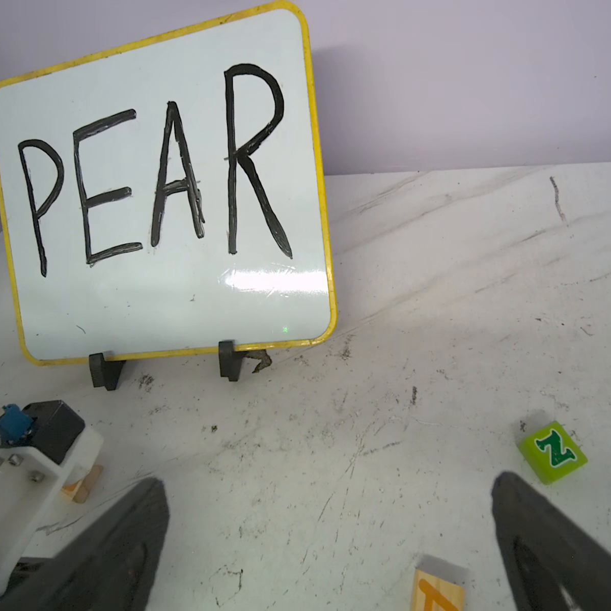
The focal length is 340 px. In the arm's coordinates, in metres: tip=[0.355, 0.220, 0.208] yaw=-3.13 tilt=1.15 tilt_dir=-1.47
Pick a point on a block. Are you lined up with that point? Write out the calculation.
Block: pixel (434, 592)
Spot straight below the gripper: (382, 556)
Error right in the image ≈ 0.031 m
Error up in the image ≈ -0.019 m
Image right, in the arm's axes = (cos(yaw), sin(yaw)) = (cos(-3.13), sin(-3.13)) = (-1.000, -0.012)
Image up, in the arm's axes = (-sin(yaw), cos(yaw)) = (0.012, -1.000)
Move = error right · image right + error up · image up = 0.031 · (-1.000, -0.012) + (-0.019) · (0.012, -1.000) = (-0.031, 0.019) m
New position = tip + move = (0.355, 0.220) + (-0.031, 0.019) = (0.324, 0.239) m
Length of the move = √((-0.031)² + 0.019²) = 0.036 m
Lined up (within 0.02 m)? 0.036 ≥ 0.02, so no
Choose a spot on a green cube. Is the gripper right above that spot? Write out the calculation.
Green cube: pixel (552, 454)
Spot straight below the gripper: (382, 556)
Error right in the image ≈ 0.125 m
Error up in the image ≈ 0.052 m
Image right, in the arm's axes = (cos(yaw), sin(yaw)) = (cos(-3.13), sin(-3.13)) = (-1.000, -0.012)
Image up, in the arm's axes = (-sin(yaw), cos(yaw)) = (0.012, -1.000)
Move = error right · image right + error up · image up = 0.125 · (-1.000, -0.012) + 0.052 · (0.012, -1.000) = (-0.124, -0.053) m
New position = tip + move = (0.355, 0.220) + (-0.124, -0.053) = (0.231, 0.167) m
Length of the move = √((-0.124)² + (-0.053)²) = 0.135 m
Lined up (within 0.02 m)? 0.135 ≥ 0.02, so no
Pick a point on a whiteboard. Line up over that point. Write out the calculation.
Whiteboard: pixel (152, 270)
Spot straight below the gripper: (382, 556)
Error right in the image ≈ -0.196 m
Error up in the image ≈ 0.209 m
Image right, in the arm's axes = (cos(yaw), sin(yaw)) = (cos(-3.13), sin(-3.13)) = (-1.000, -0.012)
Image up, in the arm's axes = (-sin(yaw), cos(yaw)) = (0.012, -1.000)
Move = error right · image right + error up · image up = -0.196 · (-1.000, -0.012) + 0.209 · (0.012, -1.000) = (0.199, -0.207) m
New position = tip + move = (0.355, 0.220) + (0.199, -0.207) = (0.554, 0.013) m
Length of the move = √(0.199² + (-0.207)²) = 0.287 m
Lined up before the move (within 0.02 m)? 0.287 ≥ 0.02, so no
